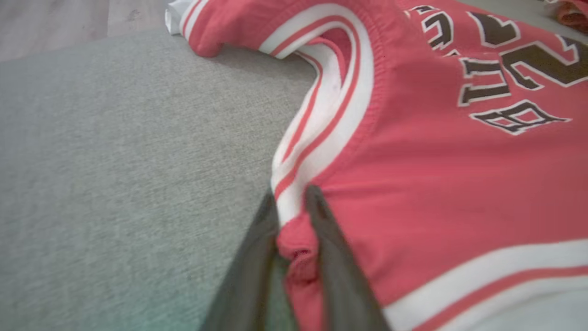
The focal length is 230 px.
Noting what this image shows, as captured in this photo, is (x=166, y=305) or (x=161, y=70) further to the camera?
(x=161, y=70)

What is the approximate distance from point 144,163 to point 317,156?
0.274 ft

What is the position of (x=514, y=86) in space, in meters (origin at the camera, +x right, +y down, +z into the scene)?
(0.149, -0.060, 0.145)

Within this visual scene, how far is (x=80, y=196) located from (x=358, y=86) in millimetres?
141

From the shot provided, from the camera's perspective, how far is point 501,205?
3.68 inches

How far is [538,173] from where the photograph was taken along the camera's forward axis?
0.337 feet

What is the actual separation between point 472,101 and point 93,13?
1591 mm

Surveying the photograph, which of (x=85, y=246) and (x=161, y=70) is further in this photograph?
(x=161, y=70)

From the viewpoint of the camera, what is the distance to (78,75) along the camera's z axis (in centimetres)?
15.1

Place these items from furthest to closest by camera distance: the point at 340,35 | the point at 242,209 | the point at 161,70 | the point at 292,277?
the point at 161,70, the point at 340,35, the point at 242,209, the point at 292,277

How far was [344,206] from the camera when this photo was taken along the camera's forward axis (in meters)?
0.095

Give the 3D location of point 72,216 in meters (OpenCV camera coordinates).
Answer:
(-0.096, 0.018, 0.093)

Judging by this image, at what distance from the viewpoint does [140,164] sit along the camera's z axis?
0.354ft

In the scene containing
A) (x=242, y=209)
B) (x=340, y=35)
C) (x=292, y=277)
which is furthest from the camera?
(x=340, y=35)

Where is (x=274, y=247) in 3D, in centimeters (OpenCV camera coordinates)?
(-0.7, 2.4, 7.6)

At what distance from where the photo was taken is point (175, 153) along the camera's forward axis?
11.2cm

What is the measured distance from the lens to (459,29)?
15.4 centimetres

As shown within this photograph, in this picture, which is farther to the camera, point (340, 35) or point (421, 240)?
point (340, 35)

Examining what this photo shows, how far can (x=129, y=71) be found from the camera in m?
0.152

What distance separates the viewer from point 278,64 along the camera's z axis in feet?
0.517

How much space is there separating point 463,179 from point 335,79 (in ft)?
0.267

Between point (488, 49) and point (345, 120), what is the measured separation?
14.3 centimetres

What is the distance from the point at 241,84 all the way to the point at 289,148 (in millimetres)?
65
